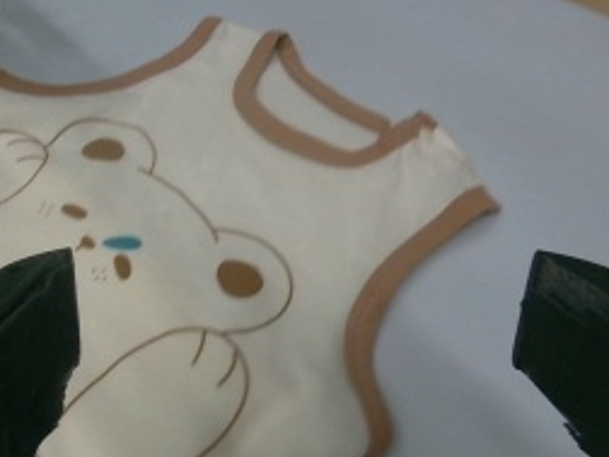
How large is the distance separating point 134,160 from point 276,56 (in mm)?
119

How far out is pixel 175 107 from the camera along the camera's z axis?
0.970ft

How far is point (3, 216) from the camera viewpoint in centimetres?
23.7

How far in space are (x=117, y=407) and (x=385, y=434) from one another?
9.7 cm

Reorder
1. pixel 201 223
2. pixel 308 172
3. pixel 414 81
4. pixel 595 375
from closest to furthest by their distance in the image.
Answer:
pixel 595 375
pixel 201 223
pixel 308 172
pixel 414 81

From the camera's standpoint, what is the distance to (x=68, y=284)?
83mm

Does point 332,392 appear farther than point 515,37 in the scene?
No

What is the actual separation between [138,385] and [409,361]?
0.341ft

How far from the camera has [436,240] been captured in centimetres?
24.5

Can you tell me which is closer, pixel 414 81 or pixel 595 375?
pixel 595 375

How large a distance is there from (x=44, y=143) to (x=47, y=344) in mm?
229

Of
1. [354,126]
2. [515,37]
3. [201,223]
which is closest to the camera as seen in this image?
[201,223]

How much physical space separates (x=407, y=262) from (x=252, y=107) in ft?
0.419

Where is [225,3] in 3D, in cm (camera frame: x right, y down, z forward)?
(-5.6, -15.8, 37.2)

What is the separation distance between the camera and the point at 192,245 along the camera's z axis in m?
0.235

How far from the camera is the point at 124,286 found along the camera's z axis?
21.6 cm

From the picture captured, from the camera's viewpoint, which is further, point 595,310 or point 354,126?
point 354,126

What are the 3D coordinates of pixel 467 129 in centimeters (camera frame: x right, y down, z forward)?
(8.7, -5.3, 29.7)

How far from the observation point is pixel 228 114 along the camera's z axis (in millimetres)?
294

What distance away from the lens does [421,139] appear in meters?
0.289

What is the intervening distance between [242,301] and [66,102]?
0.170 meters

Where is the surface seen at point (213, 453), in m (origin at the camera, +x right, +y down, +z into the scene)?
(-0.032, 0.078, 0.176)

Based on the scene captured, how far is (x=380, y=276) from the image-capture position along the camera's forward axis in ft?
0.755
